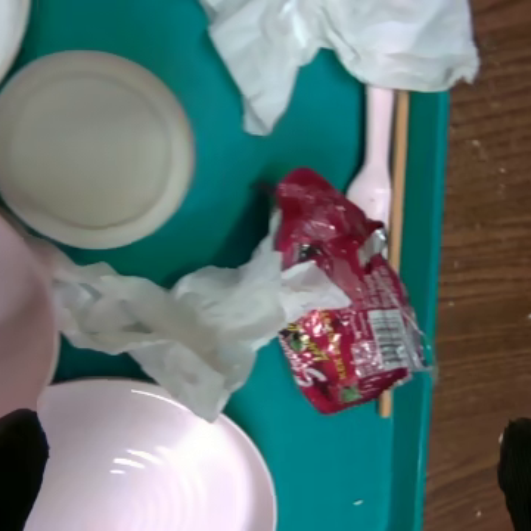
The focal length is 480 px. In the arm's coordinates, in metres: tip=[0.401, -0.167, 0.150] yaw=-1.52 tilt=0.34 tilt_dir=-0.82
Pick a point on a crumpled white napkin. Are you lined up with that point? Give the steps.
Crumpled white napkin: at (188, 328)
Where the gripper would land: (198, 279)
Offset right in the picture ≈ -0.005 m
Offset up in the picture ≈ -0.023 m
Picture right, in the arm's axes = (cos(yaw), sin(yaw)) = (cos(-1.52), sin(-1.52)) = (0.051, -0.999)
Picture up, in the arm's axes = (-sin(yaw), cos(yaw)) = (0.999, 0.051)
Move = offset right * picture right + offset up * picture up = -0.005 * (0.051, -0.999) + (-0.023) * (0.999, 0.051) = (-0.023, 0.004) m
Goal = tip + move = (0.401, -0.167) + (-0.023, 0.004) = (0.378, -0.163) m
Length of the move = sqrt((-0.023)^2 + 0.004^2) = 0.023 m
Lined up (within 0.02 m)? 0.023 >= 0.02, so no
